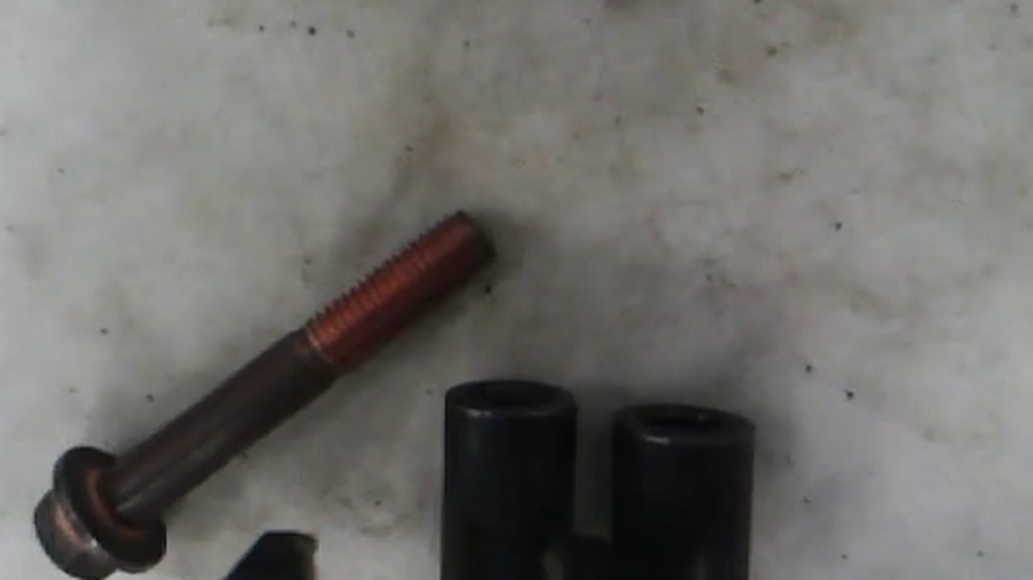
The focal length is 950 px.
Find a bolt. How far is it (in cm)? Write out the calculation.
Pixel: (101, 513)
Edge pixels: (44, 549), (421, 316)
Size in the image = sqrt((421 - 44)^2 + (549 - 316)^2) = 443 px
Physical size: about 6.1 cm
Depth = focal length * physical size / size in the image = 950 * 6.1 / 443 = 13.1 cm
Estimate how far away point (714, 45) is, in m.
0.12
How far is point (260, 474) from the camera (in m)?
0.14
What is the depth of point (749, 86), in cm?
12.4
